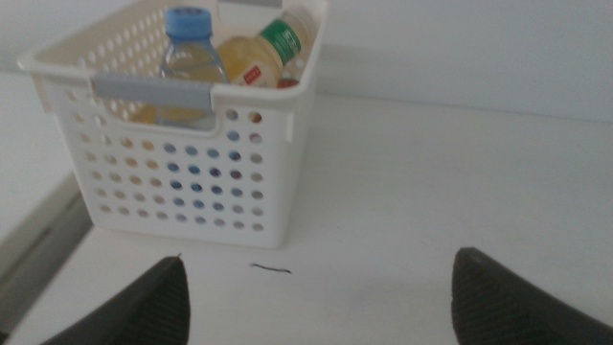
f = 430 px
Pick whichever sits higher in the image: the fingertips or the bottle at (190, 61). The bottle at (190, 61).
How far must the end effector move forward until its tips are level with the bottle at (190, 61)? About 22.2 cm.
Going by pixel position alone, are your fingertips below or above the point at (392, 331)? Above.
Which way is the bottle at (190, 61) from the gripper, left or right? Left.
